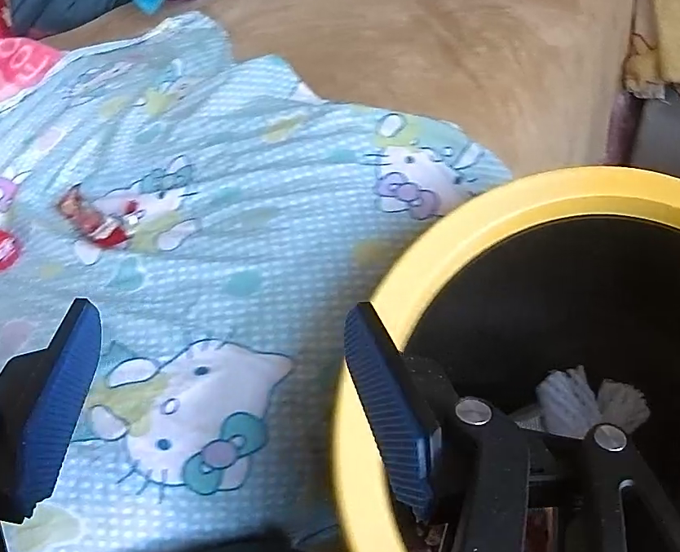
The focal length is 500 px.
Question: Locate the bin and estimate the distance from the camera (meters).
Answer: (586, 193), 0.260 metres

Question: what depth is the spot at (140, 32) at
In meters, please.
Answer: 0.639 metres

